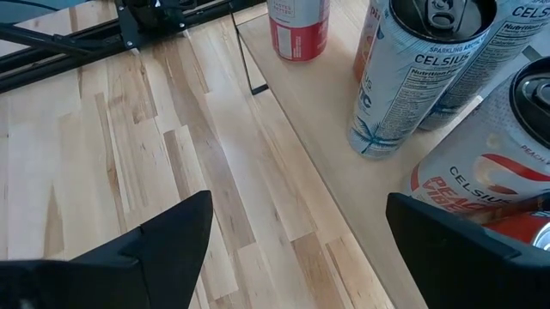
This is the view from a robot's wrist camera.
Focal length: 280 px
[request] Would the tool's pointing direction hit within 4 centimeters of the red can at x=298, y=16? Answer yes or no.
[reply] No.
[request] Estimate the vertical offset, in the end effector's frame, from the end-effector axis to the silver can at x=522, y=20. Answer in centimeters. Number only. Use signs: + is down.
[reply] -7.3
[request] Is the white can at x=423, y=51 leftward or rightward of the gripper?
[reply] right
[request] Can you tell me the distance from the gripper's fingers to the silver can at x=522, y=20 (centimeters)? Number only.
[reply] 17.1
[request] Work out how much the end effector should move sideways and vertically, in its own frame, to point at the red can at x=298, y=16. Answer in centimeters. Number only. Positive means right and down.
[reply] 0.6, -8.7
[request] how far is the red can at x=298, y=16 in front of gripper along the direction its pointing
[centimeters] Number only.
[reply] 20.3
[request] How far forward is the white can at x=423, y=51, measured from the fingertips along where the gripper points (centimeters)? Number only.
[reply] 6.1
